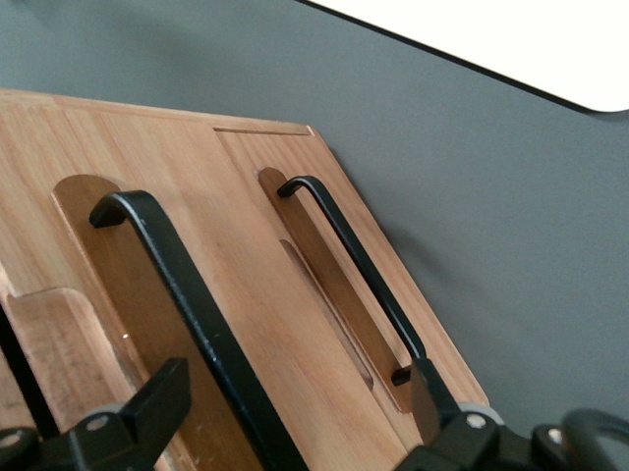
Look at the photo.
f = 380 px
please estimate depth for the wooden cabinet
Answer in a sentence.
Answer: The depth is 152mm.
